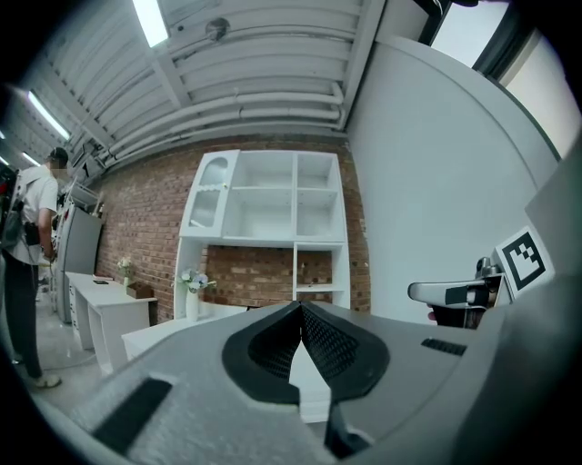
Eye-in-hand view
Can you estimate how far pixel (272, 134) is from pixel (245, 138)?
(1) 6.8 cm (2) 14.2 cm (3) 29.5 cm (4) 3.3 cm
3
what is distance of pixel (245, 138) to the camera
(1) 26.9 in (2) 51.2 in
2
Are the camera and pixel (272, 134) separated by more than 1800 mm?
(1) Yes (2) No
2
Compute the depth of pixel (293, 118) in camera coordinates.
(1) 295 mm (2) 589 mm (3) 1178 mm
3
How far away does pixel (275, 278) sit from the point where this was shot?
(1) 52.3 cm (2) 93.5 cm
2
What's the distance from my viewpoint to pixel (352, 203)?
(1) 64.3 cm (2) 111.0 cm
2
